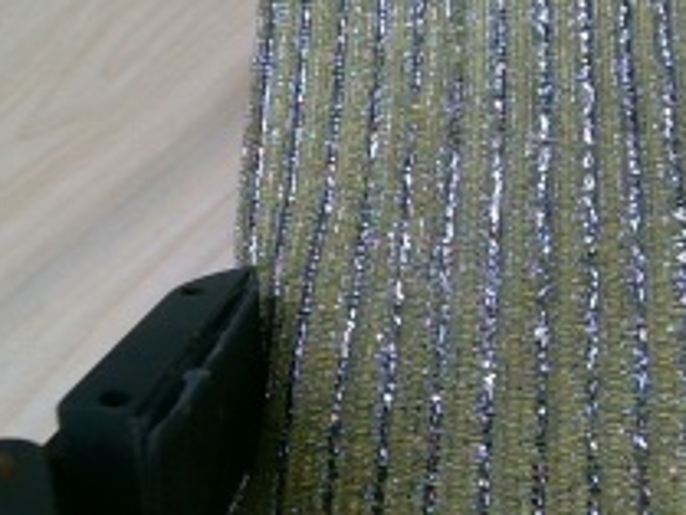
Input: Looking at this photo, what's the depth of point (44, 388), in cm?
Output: 16.6 cm.
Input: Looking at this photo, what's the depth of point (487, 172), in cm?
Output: 9.4 cm.
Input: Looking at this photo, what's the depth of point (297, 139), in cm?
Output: 10.8 cm.
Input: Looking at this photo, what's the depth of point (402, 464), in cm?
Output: 8.7 cm.
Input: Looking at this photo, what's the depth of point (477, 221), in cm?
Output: 9.3 cm.
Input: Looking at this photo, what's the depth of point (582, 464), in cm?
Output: 8.1 cm.
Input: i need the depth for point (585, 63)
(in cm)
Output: 9.5 cm from the camera.
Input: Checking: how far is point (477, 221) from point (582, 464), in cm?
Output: Roughly 3.3 cm in a straight line.
